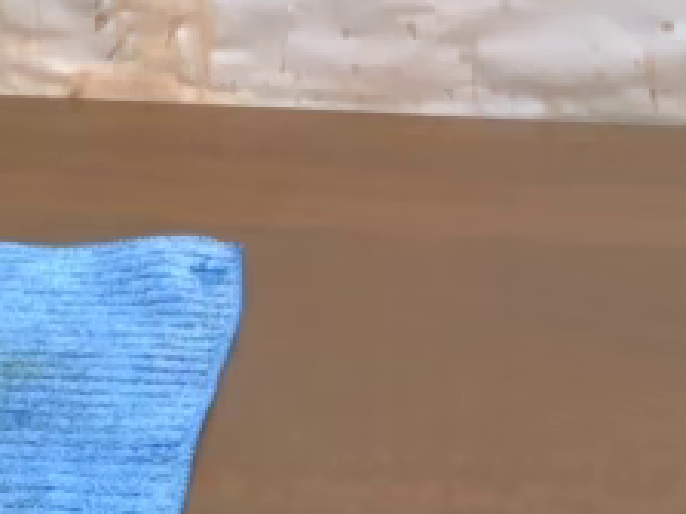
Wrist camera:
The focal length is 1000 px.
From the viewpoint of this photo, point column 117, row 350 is 40.0 centimeters away.
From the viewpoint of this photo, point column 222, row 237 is 48.7 centimeters away.
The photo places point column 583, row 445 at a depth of 37.4 centimeters.
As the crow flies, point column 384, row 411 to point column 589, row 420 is 7.9 centimeters.
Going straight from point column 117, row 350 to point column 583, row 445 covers 18.5 centimeters.
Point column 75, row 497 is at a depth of 33.4 centimeters.
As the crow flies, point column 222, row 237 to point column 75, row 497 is 18.1 centimeters.
